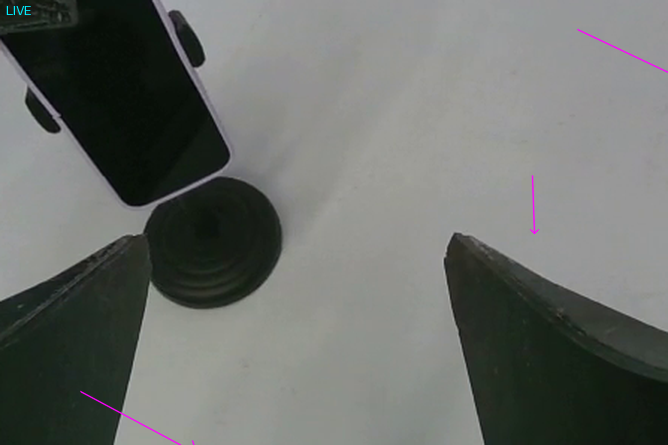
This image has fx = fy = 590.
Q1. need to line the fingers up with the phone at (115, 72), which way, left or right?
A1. left

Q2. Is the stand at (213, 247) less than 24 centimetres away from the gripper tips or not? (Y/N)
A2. N

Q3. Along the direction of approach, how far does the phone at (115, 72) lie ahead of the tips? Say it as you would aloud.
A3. fourteen centimetres

